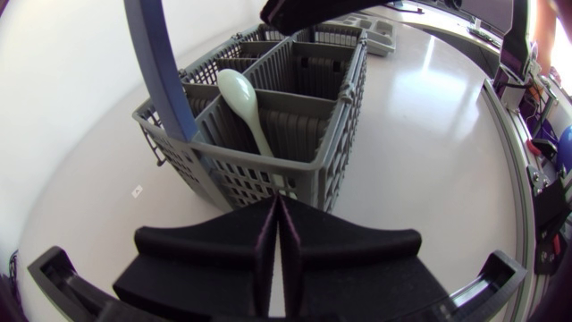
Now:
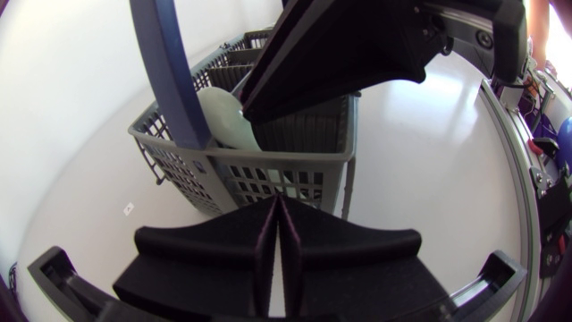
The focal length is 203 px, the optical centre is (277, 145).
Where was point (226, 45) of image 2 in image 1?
[238, 35]
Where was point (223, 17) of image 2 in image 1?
[231, 6]
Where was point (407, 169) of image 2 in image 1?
[408, 160]
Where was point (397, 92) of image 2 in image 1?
[401, 86]
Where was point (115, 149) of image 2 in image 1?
[121, 133]
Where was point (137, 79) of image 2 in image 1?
hidden
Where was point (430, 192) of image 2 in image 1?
[429, 184]
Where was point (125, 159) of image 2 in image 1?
[131, 142]
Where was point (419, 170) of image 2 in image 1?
[420, 162]
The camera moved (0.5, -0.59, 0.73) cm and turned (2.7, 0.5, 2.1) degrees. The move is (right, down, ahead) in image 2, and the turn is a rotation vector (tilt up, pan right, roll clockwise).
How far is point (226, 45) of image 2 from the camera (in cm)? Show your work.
In image 1: (238, 35)
Lens distortion: too large to triangulate
Depth by eye ~ 22.1 cm
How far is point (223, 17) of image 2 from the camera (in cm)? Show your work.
In image 1: (231, 6)
Lens distortion: too large to triangulate
Depth by eye ~ 72.1 cm
